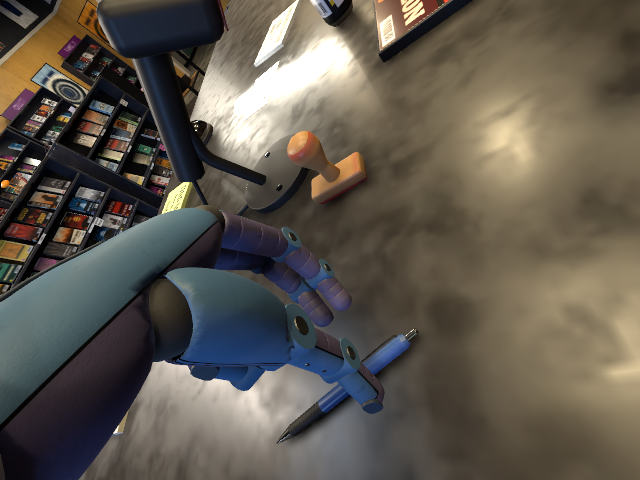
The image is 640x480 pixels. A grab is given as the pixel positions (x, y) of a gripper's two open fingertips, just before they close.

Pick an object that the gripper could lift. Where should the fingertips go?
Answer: [[293, 177], [342, 139]]

